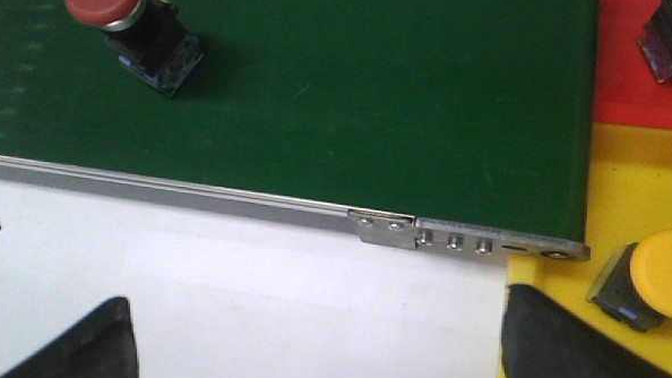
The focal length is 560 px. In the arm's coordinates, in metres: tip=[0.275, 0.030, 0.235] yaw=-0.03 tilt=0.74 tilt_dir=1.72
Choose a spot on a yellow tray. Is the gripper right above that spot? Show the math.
Yellow tray: at (632, 203)
Where the gripper would land: (392, 375)
Offset right in the image ≈ 0.143 m
Offset up in the image ≈ 0.090 m
Image right, in the arm's axes = (cos(yaw), sin(yaw)) = (cos(-0.03), sin(-0.03)) = (1.000, -0.030)
Image up, in the arm's axes = (-sin(yaw), cos(yaw)) = (0.030, 1.000)
Move = offset right × image right + offset up × image up = 0.143 × (1.000, -0.030) + 0.090 × (0.030, 1.000) = (0.146, 0.086) m
Goal = tip + move = (0.275, 0.030) + (0.146, 0.086) = (0.421, 0.116) m
Distance to move = √(0.146² + 0.086²) = 0.169 m
Lined up (within 0.02 m)? 0.169 ≥ 0.02, so no
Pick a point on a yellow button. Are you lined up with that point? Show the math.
Yellow button: at (655, 257)
Where the gripper would land: (392, 375)
Offset right in the image ≈ 0.120 m
Offset up in the image ≈ 0.043 m
Image right, in the arm's axes = (cos(yaw), sin(yaw)) = (cos(-0.03), sin(-0.03)) = (1.000, -0.030)
Image up, in the arm's axes = (-sin(yaw), cos(yaw)) = (0.030, 1.000)
Move = offset right × image right + offset up × image up = 0.120 × (1.000, -0.030) + 0.043 × (0.030, 1.000) = (0.121, 0.039) m
Goal = tip + move = (0.275, 0.030) + (0.121, 0.039) = (0.396, 0.069) m
Distance to move = √(0.121² + 0.039²) = 0.127 m
Lined up (within 0.02 m)? 0.127 ≥ 0.02, so no
